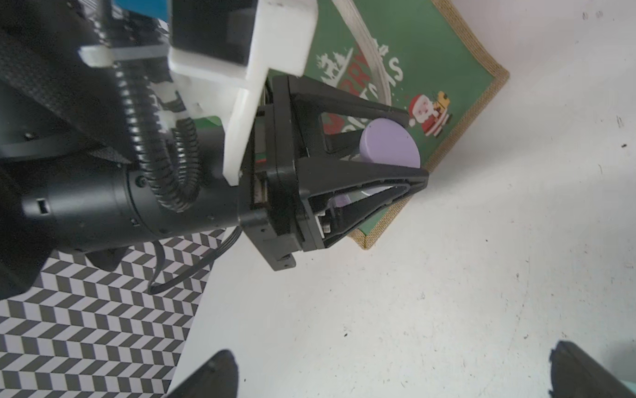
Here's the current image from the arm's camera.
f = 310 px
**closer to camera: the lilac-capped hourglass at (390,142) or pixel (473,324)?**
the lilac-capped hourglass at (390,142)

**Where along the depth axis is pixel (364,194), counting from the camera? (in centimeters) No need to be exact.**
approx. 20cm

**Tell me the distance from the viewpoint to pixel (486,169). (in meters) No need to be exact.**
approx. 0.29m

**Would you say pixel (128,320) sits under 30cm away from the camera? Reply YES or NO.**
NO

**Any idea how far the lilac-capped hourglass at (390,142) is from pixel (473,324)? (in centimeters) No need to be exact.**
approx. 16cm

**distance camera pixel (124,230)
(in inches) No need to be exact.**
approx. 7in

